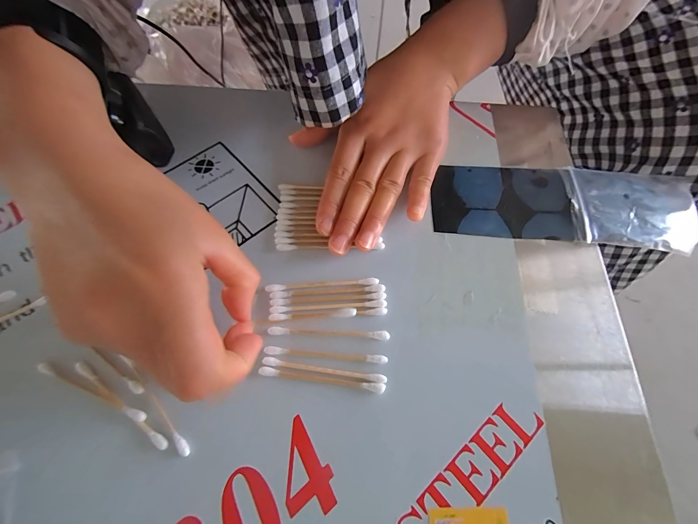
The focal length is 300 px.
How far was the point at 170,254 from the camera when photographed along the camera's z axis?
11.2 centimetres

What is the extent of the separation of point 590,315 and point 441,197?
0.397 ft

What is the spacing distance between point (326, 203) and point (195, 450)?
15.9 cm

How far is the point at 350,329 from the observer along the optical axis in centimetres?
18.3

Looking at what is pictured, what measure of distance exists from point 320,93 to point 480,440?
0.708 feet

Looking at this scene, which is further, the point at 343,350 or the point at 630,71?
the point at 630,71

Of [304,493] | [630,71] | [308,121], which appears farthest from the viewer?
[630,71]

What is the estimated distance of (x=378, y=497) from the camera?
0.500 ft

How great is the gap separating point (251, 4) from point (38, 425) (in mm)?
290

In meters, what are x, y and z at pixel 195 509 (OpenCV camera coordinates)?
(-0.076, 0.122, 0.149)

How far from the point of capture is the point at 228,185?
226 mm

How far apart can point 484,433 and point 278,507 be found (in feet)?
0.373

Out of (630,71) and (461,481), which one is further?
(630,71)

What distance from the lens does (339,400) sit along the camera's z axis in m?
0.170

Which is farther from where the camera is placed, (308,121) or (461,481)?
(308,121)

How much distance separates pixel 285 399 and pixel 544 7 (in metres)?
0.300

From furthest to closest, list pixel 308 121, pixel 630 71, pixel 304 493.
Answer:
pixel 630 71 → pixel 308 121 → pixel 304 493

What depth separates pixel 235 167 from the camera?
0.761 feet

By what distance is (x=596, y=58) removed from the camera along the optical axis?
26.1 cm

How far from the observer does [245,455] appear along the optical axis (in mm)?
159

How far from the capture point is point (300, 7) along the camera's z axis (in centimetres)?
14.7

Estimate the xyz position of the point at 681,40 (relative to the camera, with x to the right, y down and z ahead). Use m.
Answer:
(0.251, -0.167, 0.228)

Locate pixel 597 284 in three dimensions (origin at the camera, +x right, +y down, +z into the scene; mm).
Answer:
(163, 15, 199)
